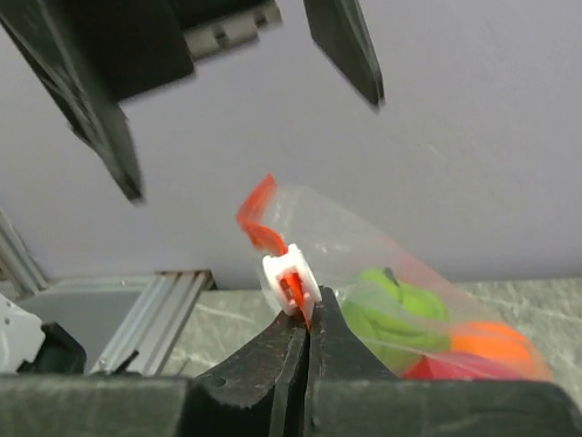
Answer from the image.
Which is nearer to the camera, would you say: the point at x=397, y=77 or the point at x=131, y=55?
Answer: point at x=131, y=55
How distant is the point at x=161, y=188 from the point at x=397, y=77? Give it in millimeters.
Answer: 351
distance camera the point at x=538, y=103
Give it in millimeters.
Answer: 496
what's the real distance the point at x=131, y=55 to the point at x=397, y=45
Give it in millimeters.
Answer: 360
distance from the point at x=498, y=80 to the point at x=103, y=294? Give it in millimeters.
Answer: 629
Which of these is closer to the viewer: the point at x=161, y=188 or the point at x=397, y=45?
Answer: point at x=397, y=45
From the camera's viewpoint, is the point at x=498, y=80 closer in than the point at x=103, y=294?
Answer: yes
